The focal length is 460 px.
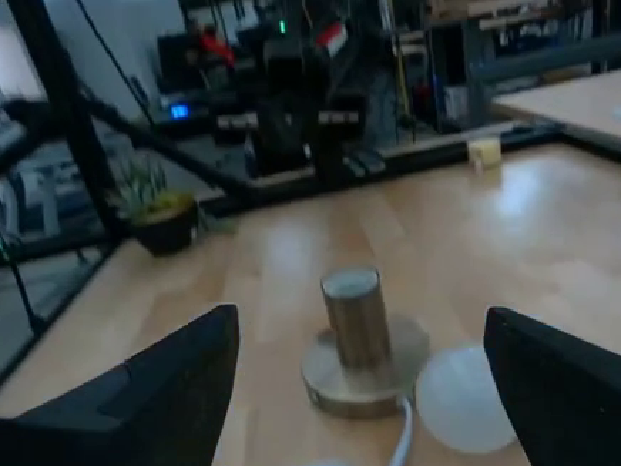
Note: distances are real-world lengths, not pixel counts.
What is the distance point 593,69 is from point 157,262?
2671mm

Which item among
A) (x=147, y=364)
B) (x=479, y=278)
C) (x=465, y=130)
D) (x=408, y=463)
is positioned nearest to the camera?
(x=147, y=364)

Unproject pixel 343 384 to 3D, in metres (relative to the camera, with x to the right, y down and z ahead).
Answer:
(0.022, 0.099, 0.302)

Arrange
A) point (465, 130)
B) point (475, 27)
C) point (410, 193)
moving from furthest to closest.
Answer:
point (465, 130) → point (475, 27) → point (410, 193)

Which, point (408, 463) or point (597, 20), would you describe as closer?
point (408, 463)

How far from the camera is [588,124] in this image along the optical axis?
0.76 m

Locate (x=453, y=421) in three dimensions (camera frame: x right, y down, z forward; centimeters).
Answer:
(8.7, 11.4, 27.6)

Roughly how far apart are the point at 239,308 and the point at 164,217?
0.714 feet

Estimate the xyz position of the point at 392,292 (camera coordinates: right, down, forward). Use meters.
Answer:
(0.075, 0.055, 0.426)

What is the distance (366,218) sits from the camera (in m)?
0.60

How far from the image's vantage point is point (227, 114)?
0.56m

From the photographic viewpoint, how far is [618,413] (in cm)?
6.4

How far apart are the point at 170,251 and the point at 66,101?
0.26 meters

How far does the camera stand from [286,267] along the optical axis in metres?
0.53

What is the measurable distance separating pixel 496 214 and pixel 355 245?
0.17 meters

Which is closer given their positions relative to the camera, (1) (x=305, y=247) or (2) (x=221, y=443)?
(2) (x=221, y=443)

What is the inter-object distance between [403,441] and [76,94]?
645 mm

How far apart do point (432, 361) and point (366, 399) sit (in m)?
0.06

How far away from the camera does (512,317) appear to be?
96mm

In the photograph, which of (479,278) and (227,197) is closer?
(479,278)

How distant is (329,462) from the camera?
269 mm

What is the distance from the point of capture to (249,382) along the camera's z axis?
1.163 feet

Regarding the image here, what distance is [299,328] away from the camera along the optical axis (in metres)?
0.41
